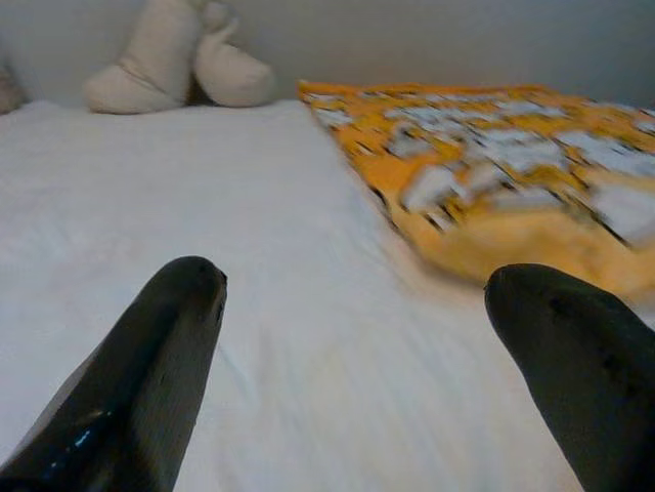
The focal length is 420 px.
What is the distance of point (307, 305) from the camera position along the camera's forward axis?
0.30m

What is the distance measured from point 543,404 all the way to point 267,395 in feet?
0.58

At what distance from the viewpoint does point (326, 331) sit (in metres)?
0.28

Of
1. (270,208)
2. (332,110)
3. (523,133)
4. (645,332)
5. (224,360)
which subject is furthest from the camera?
(332,110)

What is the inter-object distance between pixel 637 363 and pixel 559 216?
0.880ft

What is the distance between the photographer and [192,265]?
0.310 feet

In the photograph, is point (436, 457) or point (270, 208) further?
point (270, 208)

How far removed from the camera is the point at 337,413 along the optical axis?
0.729 feet

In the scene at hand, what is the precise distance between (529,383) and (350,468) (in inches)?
5.42

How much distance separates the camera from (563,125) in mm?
786

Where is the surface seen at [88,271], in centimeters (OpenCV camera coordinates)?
(-20.1, 2.3, 35.4)

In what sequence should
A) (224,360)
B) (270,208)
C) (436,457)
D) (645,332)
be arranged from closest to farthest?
(645,332), (436,457), (224,360), (270,208)

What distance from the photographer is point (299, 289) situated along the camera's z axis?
1.046 ft

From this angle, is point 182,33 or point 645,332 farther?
point 182,33

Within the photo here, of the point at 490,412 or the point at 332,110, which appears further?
the point at 332,110

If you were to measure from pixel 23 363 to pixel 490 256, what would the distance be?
314 millimetres

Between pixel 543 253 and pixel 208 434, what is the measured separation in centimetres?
24.2

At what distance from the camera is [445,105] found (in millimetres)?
995

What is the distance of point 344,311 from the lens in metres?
0.29

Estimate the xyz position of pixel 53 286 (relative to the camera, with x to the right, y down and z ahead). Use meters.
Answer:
(-0.217, 0.034, 0.333)

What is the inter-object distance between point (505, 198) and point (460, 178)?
6.44 inches

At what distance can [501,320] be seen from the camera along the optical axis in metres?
0.10

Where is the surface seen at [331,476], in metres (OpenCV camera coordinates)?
(0.003, 0.109, 0.196)
